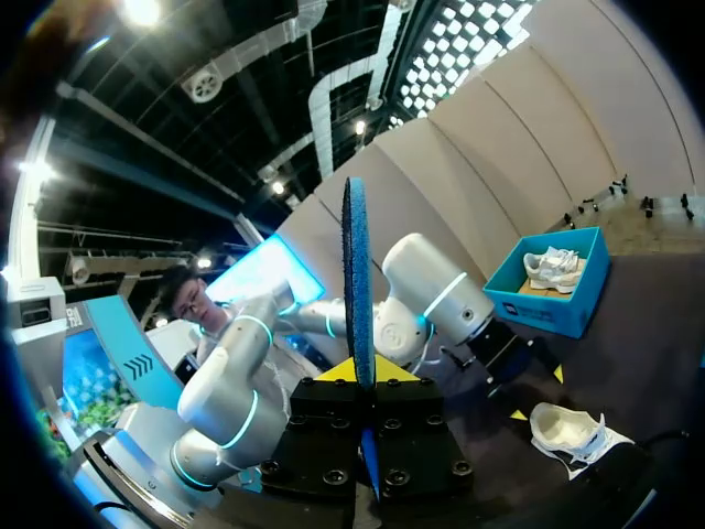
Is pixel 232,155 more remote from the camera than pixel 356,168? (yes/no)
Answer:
yes
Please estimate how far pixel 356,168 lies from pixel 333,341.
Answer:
1.55 metres
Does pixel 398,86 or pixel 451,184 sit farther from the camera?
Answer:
pixel 398,86
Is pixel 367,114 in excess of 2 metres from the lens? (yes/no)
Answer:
yes
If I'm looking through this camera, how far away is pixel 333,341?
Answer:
2.08 metres
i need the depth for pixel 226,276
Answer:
1.54 metres
